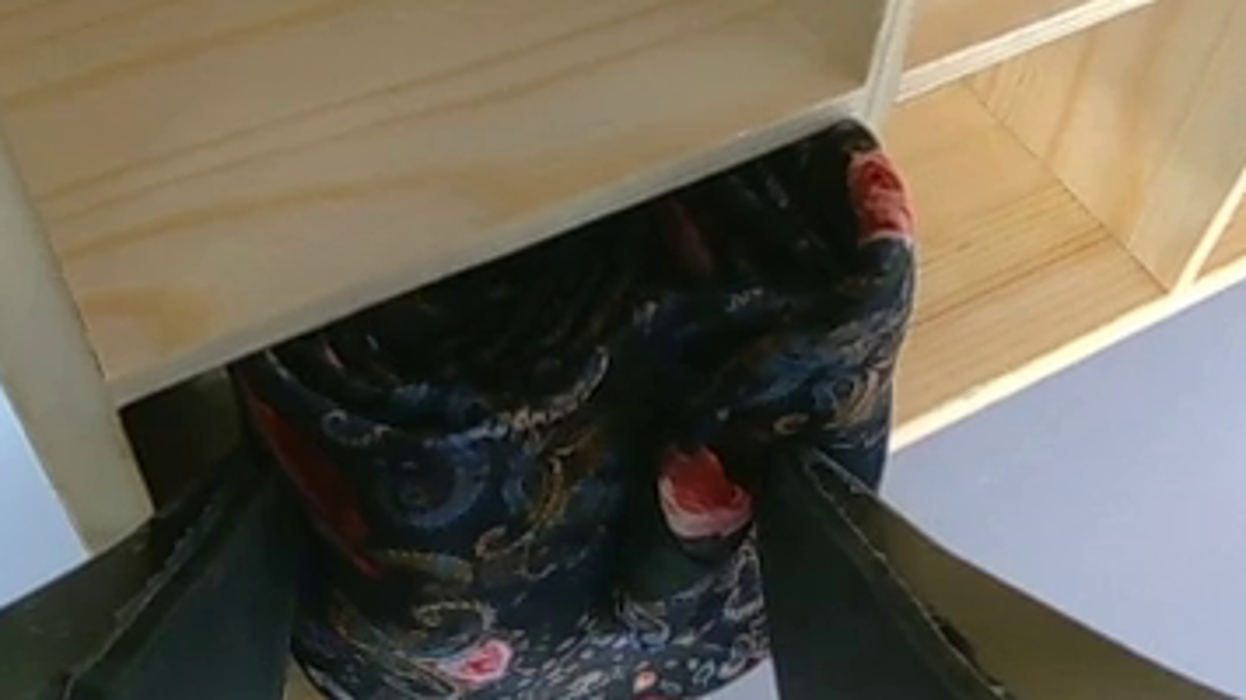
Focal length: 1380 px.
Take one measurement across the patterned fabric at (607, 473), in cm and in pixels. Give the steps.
True size ~ 6.0 cm
Opposite edges: (305, 591), (889, 365)
Apparent size = sqrt((889 - 305)**2 + (591 - 365)**2) = 626 px
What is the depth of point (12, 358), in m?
0.098
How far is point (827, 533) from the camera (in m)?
0.115
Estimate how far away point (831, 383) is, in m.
0.129
